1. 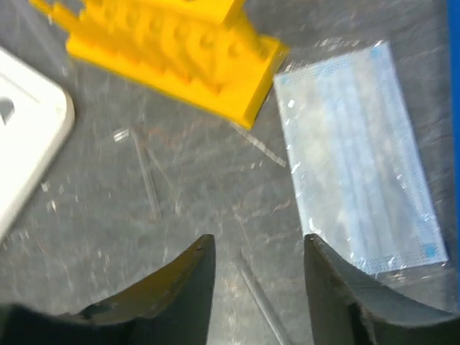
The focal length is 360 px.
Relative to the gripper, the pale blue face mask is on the right.
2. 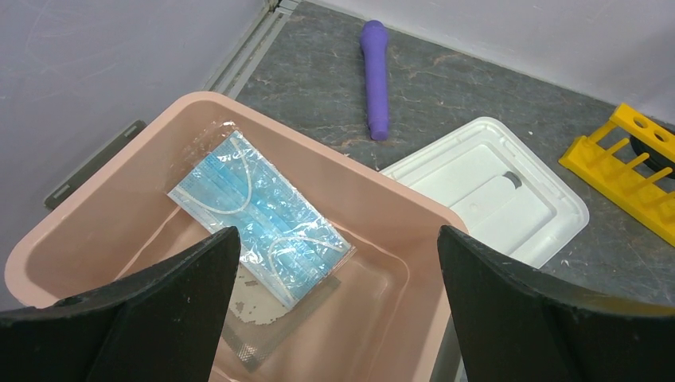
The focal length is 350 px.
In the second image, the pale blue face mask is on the left.
